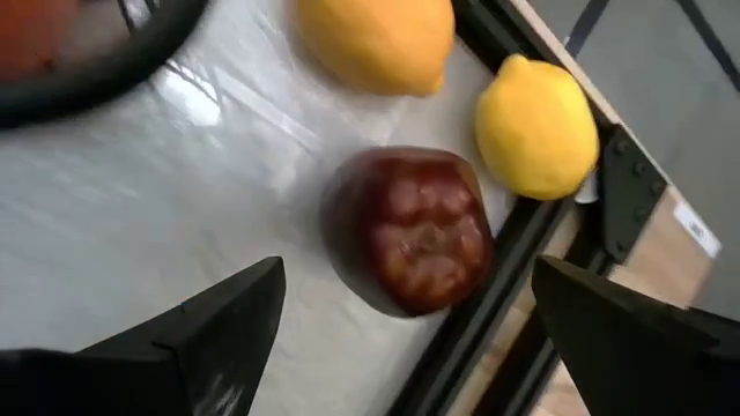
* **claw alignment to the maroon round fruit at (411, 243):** 1 millimetre right, 6 millimetres up.
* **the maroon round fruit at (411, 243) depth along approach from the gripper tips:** 7 millimetres.
